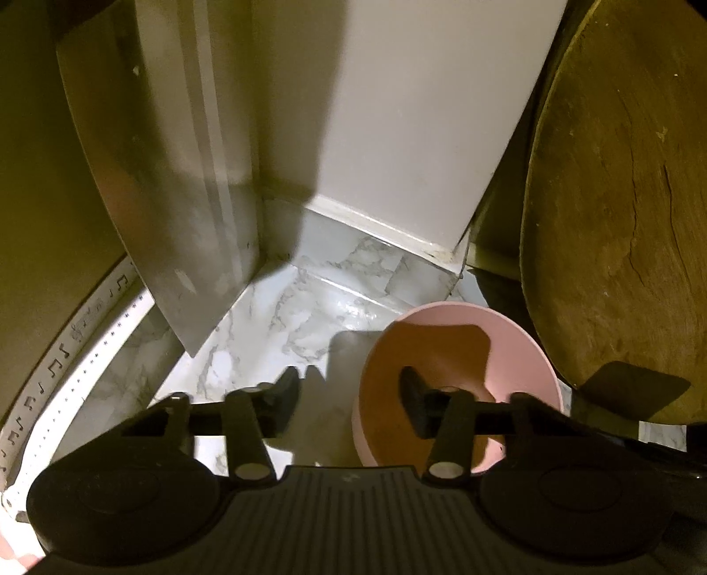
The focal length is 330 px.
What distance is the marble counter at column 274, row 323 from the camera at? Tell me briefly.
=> Somewhere near 8.5 in.
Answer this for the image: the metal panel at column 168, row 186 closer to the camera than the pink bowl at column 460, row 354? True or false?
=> True.
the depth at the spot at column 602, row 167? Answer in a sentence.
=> I'd estimate 3.7 in.
